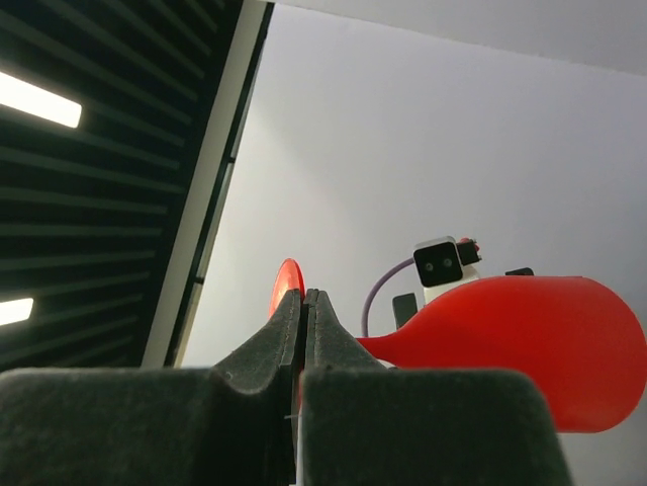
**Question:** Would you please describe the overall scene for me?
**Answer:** Dark gripper jaws come together in the foreground, with a smooth, glossy red object extending out to the right. Behind it are a small device with a camera-like face and a curved purple cable, against a plain pale surface. On the left is a dark ribbed ceiling with bright rectangular lights.

**Question:** how far is it point column 244, row 138 to the point at column 536, row 344
**Answer:** ~74.2 cm

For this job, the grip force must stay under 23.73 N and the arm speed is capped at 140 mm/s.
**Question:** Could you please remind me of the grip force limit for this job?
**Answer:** 23.73 N

**Question:** Say which is more distant from the camera: point column 372, row 217 or point column 250, row 19.
**Answer:** point column 250, row 19

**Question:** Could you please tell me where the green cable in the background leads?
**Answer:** The cable is purple, not green; it curves up to the small camera-like device.

**Question:** Determine whether the point at column 536, row 344 is located at a distance greater than 9 cm from the camera. Return a boolean.
**Answer:** true

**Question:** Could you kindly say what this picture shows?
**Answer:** It shows a close-up view of dark gripper jaws with a smooth red object between and beside them, in front of a pale surface, a camera-like device and a dark, lit ceiling.

